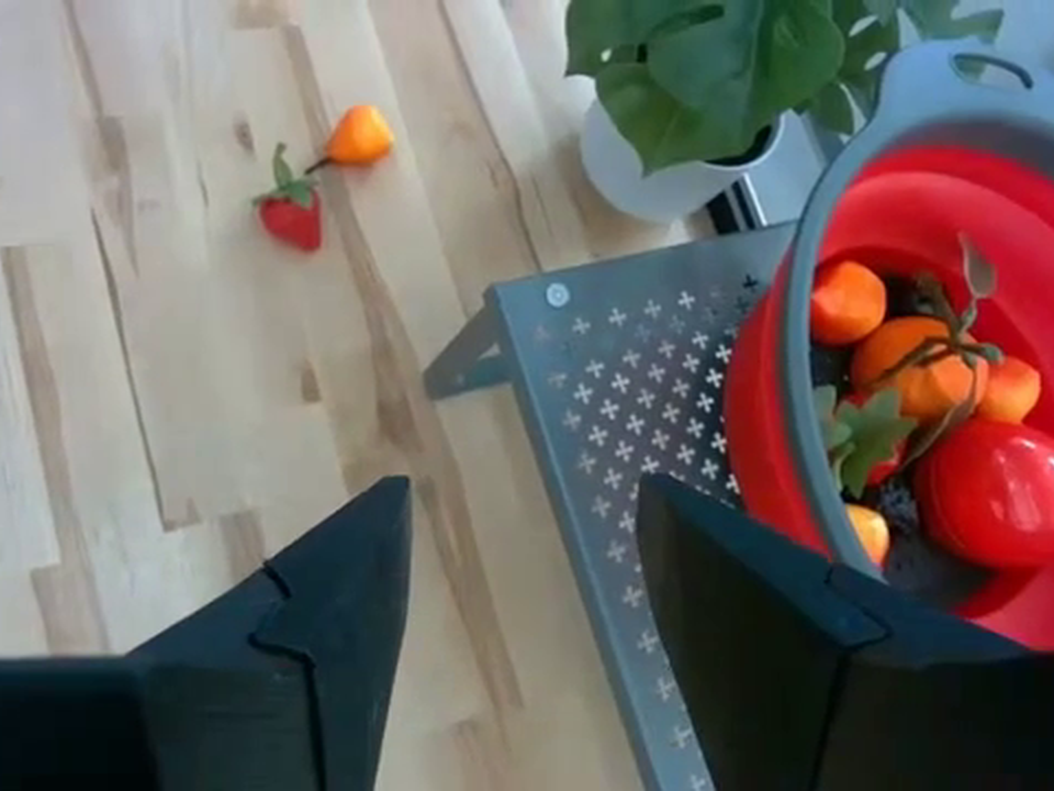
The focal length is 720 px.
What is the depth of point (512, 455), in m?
0.39
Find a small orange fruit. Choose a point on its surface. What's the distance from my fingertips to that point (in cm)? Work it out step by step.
Where the fingertips would meet: pixel (542, 514), depth ≈ 10.9 cm
Small orange fruit: pixel (850, 288), depth ≈ 26.2 cm
Ahead = object depth − fingertip depth = 26.2 − 10.9 = 15.3 cm
Right of the fingertips ≈ 12.9 cm
Down from the fingertips ≈ -5.6 cm
Total distance = √(ahead² + right² + down²) = √(15.3² + 12.9² + (-5.6)²) = 20.8 cm
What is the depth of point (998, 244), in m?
0.27
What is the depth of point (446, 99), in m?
0.43
